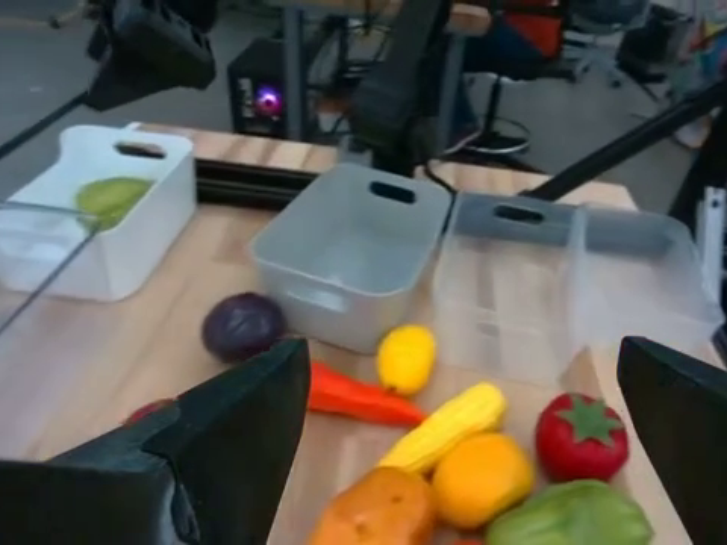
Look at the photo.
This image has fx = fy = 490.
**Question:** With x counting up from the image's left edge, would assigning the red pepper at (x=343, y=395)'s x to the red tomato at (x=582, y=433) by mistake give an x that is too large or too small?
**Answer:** Too small

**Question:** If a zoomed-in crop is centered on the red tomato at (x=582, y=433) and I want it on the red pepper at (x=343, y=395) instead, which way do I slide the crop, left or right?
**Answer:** Left

